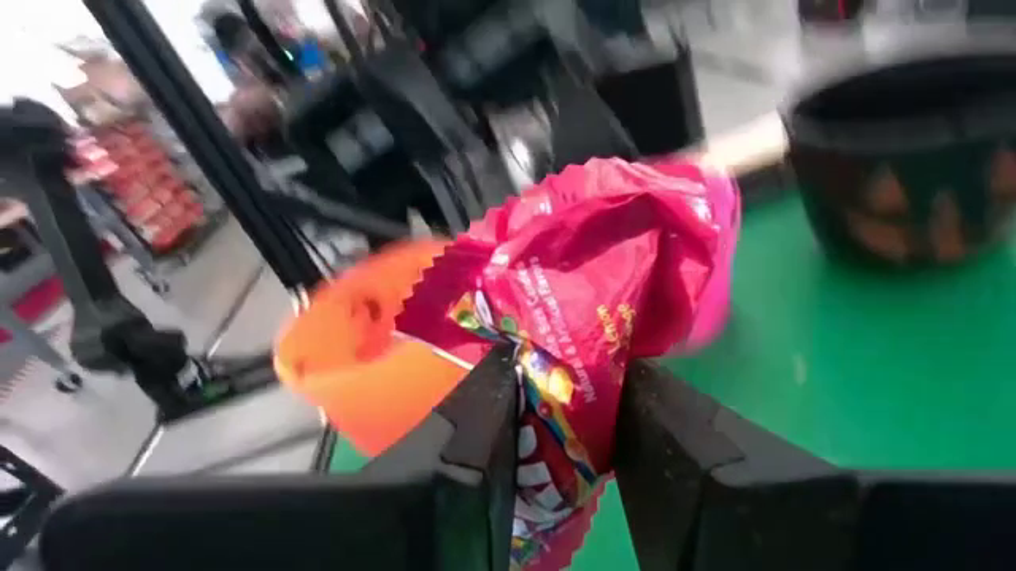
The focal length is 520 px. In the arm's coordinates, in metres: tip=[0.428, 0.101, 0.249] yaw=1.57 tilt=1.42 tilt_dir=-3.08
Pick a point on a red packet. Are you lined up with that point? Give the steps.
Red packet: at (546, 395)
Where the gripper would land if lowered straight down: (555, 369)
Offset right in the image ~ 0.000 m
Offset up in the image ~ -0.019 m
Image right, in the arm's axes = (cos(yaw), sin(yaw)) = (cos(1.57), sin(1.57)) = (0.001, 1.000)
Image up, in the arm's axes = (-sin(yaw), cos(yaw)) = (-1.000, 0.001)
Move = offset right * image right + offset up * image up = 0.000 * (0.001, 1.000) + (-0.019) * (-1.000, 0.001) = (0.019, 0.000) m
New position = tip + move = (0.428, 0.101) + (0.019, 0.000) = (0.447, 0.101) m
Length of the move = sqrt(0.019**2 + 0.000**2) = 0.019 m
Lined up (within 0.02 m)? 0.019 < 0.02, so yes
